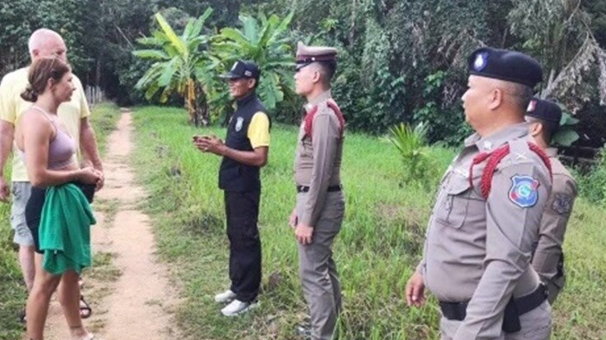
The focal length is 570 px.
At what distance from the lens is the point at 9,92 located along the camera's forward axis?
3.51 m

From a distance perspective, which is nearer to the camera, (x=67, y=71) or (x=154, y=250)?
(x=67, y=71)

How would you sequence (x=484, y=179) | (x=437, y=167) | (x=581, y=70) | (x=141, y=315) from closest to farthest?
(x=484, y=179) → (x=141, y=315) → (x=437, y=167) → (x=581, y=70)

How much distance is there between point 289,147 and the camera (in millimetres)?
12125

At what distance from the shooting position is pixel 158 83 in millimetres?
15744

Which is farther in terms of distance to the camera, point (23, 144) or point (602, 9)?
point (602, 9)

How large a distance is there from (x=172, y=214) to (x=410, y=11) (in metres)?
13.7

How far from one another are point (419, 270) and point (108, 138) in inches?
543

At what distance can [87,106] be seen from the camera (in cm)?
397

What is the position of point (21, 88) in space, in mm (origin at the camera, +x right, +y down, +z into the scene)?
(-1760, -506, 3509)

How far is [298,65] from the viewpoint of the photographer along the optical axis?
327 cm

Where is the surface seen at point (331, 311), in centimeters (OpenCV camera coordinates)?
(16, 79, 320)

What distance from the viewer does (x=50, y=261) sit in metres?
2.97

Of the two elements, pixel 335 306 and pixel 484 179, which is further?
pixel 335 306

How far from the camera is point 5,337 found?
3.45m

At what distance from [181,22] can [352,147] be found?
14939 millimetres

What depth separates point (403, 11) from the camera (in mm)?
18342

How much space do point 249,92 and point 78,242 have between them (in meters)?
1.47

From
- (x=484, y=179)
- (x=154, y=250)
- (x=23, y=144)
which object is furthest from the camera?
(x=154, y=250)

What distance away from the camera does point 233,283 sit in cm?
402

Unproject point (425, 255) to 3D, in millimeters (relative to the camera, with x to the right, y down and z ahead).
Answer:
(445, 310, 2108)

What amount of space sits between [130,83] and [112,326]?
26772 mm

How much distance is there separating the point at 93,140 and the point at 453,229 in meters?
2.82
